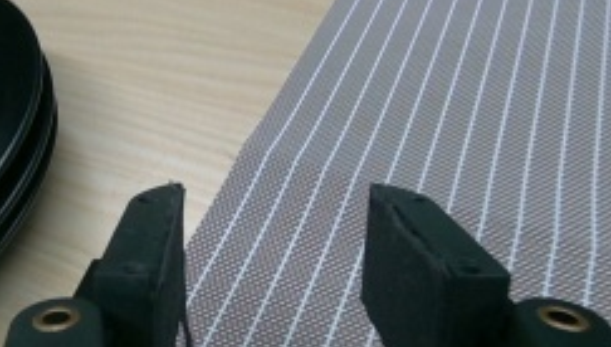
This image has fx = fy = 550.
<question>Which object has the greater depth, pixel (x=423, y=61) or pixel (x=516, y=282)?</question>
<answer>pixel (x=423, y=61)</answer>
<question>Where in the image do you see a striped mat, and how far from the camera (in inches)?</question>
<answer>(x=501, y=116), 10.3 inches</answer>
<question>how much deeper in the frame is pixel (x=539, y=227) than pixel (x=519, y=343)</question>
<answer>approx. 6.0 inches</answer>
